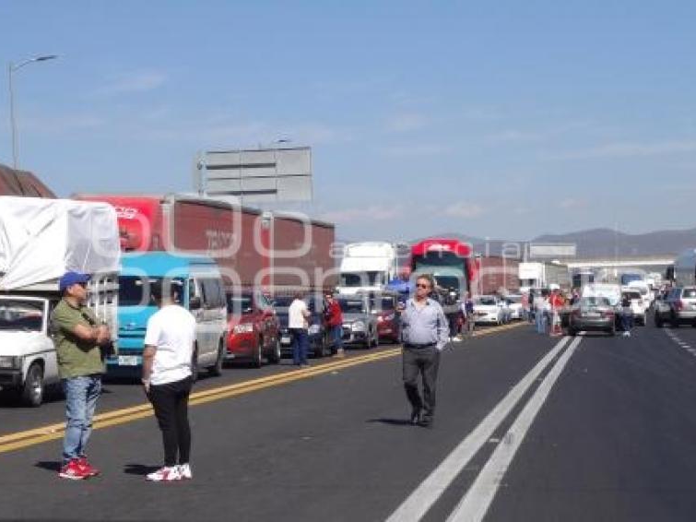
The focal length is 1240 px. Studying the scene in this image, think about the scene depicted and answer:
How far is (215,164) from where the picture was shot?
55645 mm

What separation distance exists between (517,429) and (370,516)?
612 centimetres

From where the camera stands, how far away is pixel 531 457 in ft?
41.8

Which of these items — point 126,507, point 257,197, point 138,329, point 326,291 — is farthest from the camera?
point 257,197

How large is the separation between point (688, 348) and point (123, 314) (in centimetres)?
1963

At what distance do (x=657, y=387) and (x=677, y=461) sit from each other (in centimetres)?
961

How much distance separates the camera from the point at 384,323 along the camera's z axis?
4121 centimetres

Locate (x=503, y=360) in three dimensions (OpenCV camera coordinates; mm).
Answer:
(3890, 2474, 30909)

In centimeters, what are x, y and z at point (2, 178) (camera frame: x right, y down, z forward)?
(-1027, -245, 3682)

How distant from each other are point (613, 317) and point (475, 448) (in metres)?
34.4

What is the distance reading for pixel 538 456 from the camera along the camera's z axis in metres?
12.9

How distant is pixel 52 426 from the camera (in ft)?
51.6

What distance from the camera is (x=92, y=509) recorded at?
385 inches

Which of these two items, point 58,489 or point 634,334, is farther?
point 634,334

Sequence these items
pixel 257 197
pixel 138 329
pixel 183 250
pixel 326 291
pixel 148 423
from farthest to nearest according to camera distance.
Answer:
pixel 257 197 → pixel 326 291 → pixel 183 250 → pixel 138 329 → pixel 148 423

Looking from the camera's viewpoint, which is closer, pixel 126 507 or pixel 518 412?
pixel 126 507

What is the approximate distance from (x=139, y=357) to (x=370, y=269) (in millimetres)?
30112

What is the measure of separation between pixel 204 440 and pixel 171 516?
15.8 feet

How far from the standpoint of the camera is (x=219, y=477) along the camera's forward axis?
1145 cm

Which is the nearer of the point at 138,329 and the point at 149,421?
the point at 149,421

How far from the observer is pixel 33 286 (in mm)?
19689

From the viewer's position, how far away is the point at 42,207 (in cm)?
2011

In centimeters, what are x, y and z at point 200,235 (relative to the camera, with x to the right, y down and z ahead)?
(-379, -65, 3183)
